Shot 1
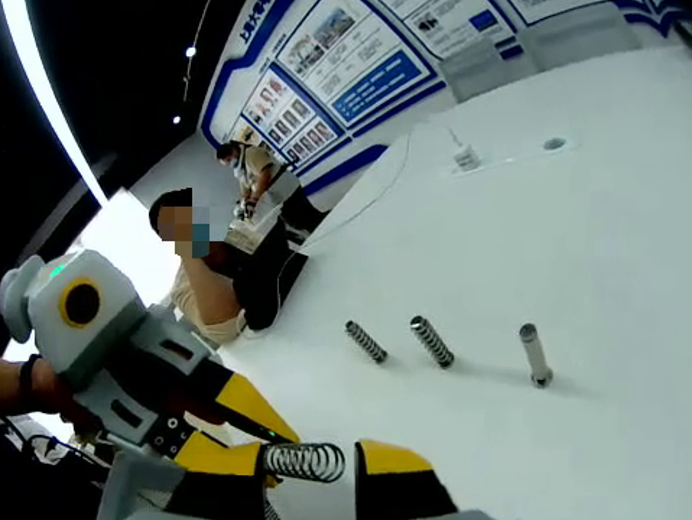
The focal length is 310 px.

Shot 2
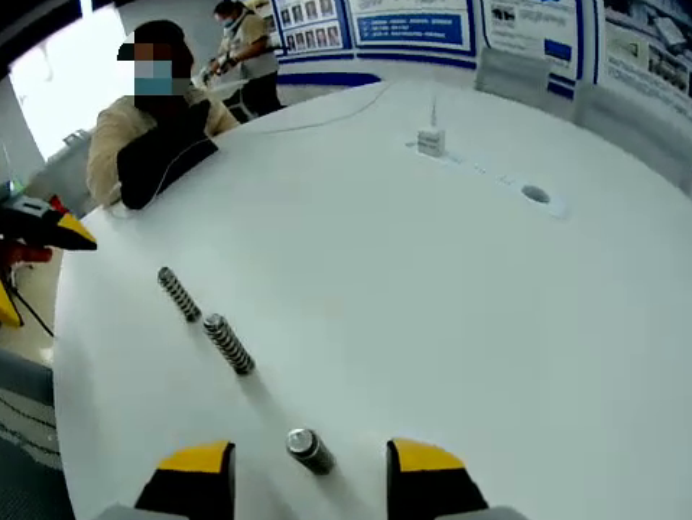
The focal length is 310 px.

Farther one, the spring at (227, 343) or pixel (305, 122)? Pixel (305, 122).
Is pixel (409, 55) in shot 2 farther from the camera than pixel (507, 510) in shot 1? Yes.
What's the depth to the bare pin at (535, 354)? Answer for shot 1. 0.157 m.
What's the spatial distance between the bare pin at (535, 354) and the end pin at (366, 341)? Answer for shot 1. 0.173 m.
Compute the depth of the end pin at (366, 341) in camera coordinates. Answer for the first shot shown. 0.297 m.
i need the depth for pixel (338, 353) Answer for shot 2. 0.208 m.
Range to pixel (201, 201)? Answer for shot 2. 0.418 m.
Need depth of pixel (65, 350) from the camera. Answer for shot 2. 0.232 m.
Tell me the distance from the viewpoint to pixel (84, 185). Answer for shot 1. 2.841 m.
